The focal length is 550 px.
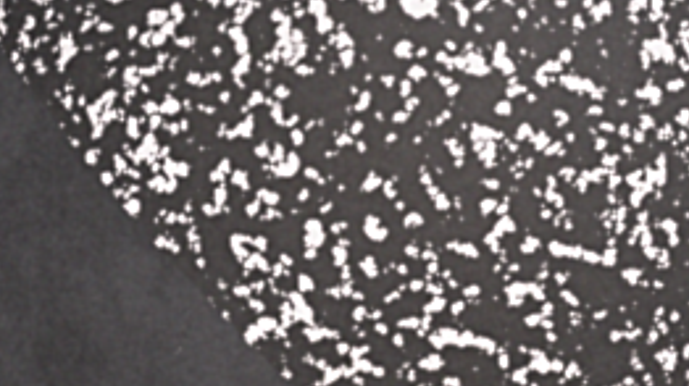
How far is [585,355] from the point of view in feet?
0.437

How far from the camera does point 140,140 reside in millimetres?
143

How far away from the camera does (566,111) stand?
0.127 metres

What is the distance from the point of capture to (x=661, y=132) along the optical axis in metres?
0.124

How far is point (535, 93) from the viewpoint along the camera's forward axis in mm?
128

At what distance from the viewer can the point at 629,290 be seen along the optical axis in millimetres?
129

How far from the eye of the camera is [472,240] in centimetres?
13.4

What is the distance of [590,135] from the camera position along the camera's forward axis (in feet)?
0.416

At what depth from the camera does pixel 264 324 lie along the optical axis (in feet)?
0.474
